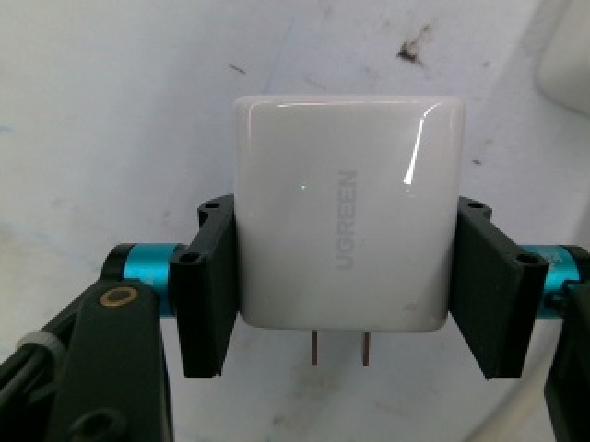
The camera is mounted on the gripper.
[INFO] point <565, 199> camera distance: 133 millimeters
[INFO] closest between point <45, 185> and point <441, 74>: point <441, 74>
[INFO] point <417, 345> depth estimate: 148 millimeters
